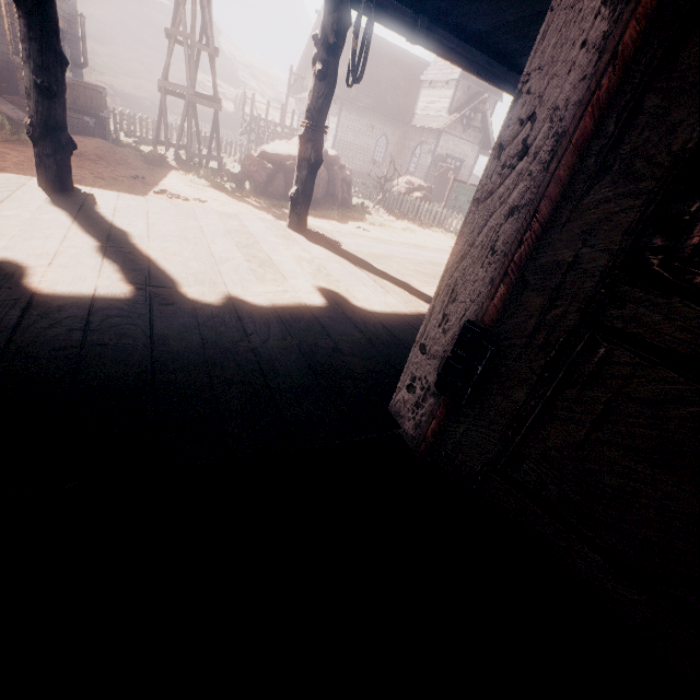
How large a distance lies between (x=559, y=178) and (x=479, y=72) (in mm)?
5238

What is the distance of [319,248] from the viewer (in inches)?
161

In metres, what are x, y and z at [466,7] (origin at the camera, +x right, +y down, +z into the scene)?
(1.32, -3.90, 3.98)

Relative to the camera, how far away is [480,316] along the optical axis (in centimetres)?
122

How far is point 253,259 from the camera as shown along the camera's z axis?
3.14 metres

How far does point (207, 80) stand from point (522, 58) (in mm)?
50525

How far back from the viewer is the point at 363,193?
18.8 m

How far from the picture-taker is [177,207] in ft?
13.4

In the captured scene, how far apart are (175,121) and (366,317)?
27076mm

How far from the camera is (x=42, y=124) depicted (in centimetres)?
308

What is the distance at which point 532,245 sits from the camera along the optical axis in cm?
108

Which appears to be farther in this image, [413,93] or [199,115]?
[199,115]

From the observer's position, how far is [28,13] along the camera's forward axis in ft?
8.97

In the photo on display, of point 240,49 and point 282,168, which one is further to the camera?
point 240,49

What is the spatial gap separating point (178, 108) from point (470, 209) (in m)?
39.5

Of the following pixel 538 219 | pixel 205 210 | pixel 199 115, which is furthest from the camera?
pixel 199 115

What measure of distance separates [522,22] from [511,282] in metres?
4.80

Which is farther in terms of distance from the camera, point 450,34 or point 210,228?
point 450,34

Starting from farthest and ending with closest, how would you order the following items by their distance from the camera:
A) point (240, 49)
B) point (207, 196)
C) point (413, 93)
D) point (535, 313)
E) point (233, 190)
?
point (240, 49)
point (413, 93)
point (233, 190)
point (207, 196)
point (535, 313)

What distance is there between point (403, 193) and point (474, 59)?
42.3 ft

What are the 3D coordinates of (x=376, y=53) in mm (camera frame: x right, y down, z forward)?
(2056, -22789, 26859)

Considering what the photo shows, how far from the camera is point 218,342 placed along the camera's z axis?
6.15 feet

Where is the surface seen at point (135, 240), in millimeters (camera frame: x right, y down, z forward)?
(-1716, -878, 2795)
